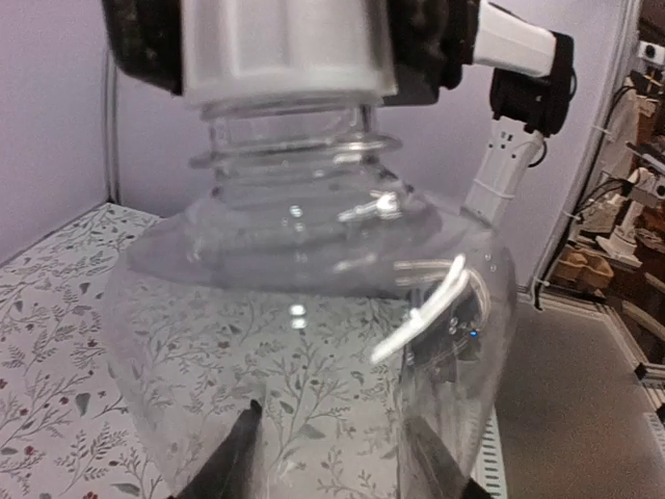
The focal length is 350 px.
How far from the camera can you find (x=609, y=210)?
0.946m

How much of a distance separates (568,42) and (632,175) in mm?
435

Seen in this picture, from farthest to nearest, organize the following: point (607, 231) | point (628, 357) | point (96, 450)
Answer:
point (607, 231) → point (628, 357) → point (96, 450)

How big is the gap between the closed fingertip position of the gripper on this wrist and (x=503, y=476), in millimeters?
372

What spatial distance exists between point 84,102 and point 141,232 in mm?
329

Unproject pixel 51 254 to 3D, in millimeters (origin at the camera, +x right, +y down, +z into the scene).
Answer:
(-517, 17, 521)

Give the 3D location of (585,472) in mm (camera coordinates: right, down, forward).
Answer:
(336, 298, 313)

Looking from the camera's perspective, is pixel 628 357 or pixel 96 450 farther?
pixel 628 357

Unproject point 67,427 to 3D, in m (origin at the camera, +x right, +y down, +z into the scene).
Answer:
(-0.284, 0.198, 0.276)

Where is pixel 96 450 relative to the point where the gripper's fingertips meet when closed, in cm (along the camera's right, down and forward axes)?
(-24.0, 16.0, 17.4)

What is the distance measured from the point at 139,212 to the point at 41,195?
0.759ft

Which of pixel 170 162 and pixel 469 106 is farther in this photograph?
pixel 170 162

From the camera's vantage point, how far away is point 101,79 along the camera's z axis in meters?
0.633

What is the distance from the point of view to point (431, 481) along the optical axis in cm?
6.1

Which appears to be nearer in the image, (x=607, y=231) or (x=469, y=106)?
(x=469, y=106)

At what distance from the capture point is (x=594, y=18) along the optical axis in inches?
16.95

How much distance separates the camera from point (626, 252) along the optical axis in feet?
3.073

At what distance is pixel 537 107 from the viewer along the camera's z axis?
34.0cm

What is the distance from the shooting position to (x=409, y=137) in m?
0.620

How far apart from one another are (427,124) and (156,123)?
1.869 feet

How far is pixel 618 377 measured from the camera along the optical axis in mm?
477

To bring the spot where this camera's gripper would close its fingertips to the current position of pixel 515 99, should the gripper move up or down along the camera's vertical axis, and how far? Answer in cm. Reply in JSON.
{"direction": "up", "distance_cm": 22.5}

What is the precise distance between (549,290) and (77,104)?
3.733ft

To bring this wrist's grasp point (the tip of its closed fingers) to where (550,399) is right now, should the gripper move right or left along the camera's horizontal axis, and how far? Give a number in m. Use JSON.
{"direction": "right", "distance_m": 0.334}

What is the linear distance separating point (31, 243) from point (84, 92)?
34.1cm

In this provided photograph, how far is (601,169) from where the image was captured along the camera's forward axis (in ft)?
1.768

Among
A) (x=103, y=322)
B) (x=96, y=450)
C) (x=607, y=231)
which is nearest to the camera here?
(x=96, y=450)
